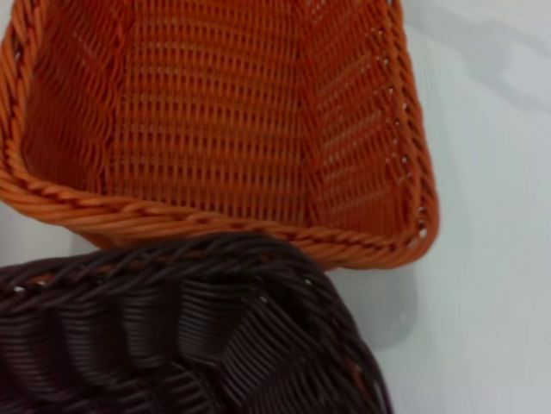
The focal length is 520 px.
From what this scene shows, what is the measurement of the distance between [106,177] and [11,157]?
0.311ft

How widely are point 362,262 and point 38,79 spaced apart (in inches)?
6.66

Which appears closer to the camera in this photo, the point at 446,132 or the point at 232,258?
the point at 232,258

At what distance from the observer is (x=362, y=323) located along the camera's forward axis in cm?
30.9

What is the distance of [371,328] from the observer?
0.310 metres

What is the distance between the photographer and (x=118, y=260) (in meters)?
0.191

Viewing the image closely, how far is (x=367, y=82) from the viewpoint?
323 mm

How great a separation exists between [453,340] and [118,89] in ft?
0.845

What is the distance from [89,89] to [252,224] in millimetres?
145

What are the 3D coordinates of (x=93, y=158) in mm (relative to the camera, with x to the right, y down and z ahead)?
(-105, -28, 294)

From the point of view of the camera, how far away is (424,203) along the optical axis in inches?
10.02

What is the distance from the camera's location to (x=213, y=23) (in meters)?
0.376

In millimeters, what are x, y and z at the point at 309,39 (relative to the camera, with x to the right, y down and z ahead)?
(21, -127, 393)

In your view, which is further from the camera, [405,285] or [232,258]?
[405,285]

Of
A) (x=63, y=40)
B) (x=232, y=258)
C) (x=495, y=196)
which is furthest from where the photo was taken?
(x=495, y=196)

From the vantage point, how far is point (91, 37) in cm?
30.8

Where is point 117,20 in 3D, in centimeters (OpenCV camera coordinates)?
(-10.6, -12.1, 34.0)

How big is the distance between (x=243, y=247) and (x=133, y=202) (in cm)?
4.8

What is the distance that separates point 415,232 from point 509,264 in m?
0.155

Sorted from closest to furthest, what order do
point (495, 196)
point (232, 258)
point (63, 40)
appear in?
point (232, 258), point (63, 40), point (495, 196)

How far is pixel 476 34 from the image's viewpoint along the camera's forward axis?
0.481 m

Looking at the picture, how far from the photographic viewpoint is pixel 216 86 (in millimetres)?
352
